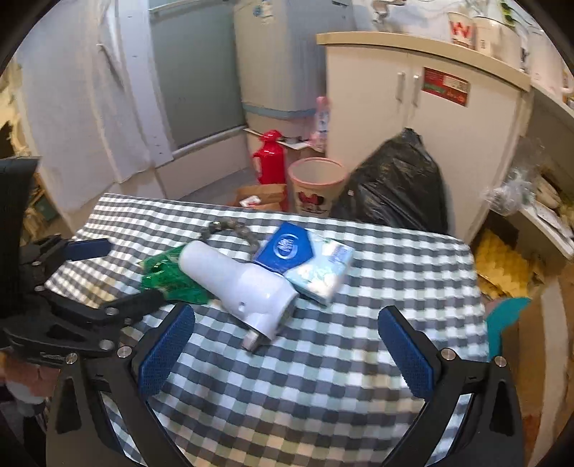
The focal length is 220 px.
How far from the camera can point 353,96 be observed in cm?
65.2

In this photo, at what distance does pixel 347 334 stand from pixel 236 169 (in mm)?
1361

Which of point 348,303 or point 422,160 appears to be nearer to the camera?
point 348,303

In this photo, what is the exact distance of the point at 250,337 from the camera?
0.141m

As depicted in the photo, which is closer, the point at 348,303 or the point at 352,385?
the point at 352,385

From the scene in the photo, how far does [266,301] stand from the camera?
5.47 inches

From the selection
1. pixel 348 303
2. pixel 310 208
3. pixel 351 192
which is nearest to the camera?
pixel 348 303

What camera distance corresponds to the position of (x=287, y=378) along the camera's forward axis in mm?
131

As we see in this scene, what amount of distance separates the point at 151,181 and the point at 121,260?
1030 millimetres

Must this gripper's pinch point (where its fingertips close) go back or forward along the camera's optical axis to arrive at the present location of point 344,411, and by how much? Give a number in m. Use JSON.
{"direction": "back", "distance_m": 0.019}

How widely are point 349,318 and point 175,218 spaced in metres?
0.236

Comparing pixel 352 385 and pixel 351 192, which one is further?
pixel 351 192

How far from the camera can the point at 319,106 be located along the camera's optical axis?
2.484 feet

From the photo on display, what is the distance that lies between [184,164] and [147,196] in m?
0.281

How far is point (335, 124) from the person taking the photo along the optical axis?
2.616 ft

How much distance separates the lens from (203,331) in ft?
0.521

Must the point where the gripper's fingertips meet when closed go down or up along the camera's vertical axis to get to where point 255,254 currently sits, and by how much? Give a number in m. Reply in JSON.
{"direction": "up", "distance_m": 0.025}

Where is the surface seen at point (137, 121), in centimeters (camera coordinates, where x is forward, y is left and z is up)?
(79.1, 73.4, 58.7)

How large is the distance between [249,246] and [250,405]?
0.149 metres

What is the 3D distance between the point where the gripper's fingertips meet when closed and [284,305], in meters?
0.013

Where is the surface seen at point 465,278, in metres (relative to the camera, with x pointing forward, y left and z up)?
(0.158, -0.170, -0.035)

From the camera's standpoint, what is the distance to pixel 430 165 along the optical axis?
47.8cm

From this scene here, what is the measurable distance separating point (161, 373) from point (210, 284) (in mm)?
95

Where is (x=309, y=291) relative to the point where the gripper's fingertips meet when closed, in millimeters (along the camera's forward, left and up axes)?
(37, -16, -1)

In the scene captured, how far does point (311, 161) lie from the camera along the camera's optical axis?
939 mm

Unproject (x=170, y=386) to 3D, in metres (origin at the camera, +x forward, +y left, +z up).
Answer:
(0.125, 0.088, -0.110)

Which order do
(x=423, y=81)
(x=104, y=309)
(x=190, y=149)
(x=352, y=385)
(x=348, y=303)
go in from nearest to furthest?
1. (x=104, y=309)
2. (x=352, y=385)
3. (x=348, y=303)
4. (x=423, y=81)
5. (x=190, y=149)
